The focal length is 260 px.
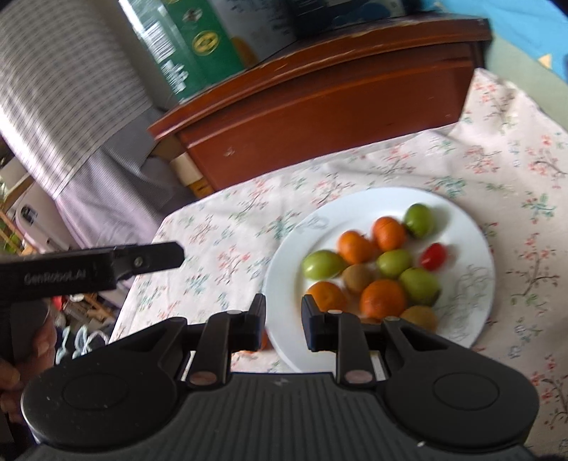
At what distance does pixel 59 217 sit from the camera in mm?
590

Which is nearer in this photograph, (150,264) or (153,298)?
(150,264)

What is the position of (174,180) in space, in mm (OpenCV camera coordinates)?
(-249, -138, 581)

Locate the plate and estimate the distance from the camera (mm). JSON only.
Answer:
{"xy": [284, 284], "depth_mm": 247}

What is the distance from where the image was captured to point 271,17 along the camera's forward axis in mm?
345

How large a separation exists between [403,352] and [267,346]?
175 millimetres

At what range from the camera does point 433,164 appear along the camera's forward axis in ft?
0.895

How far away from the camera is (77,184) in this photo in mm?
478

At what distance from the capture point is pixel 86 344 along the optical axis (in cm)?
56.7

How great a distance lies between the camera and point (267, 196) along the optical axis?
1.222 ft

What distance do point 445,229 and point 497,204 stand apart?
7.4 centimetres

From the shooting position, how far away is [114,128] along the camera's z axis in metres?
0.475

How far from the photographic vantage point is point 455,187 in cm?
23.2

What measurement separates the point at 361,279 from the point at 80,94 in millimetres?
642

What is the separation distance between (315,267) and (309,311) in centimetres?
11.6

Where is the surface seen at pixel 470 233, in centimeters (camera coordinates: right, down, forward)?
(16.5, -0.4, 18.7)

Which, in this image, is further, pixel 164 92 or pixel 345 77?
pixel 164 92
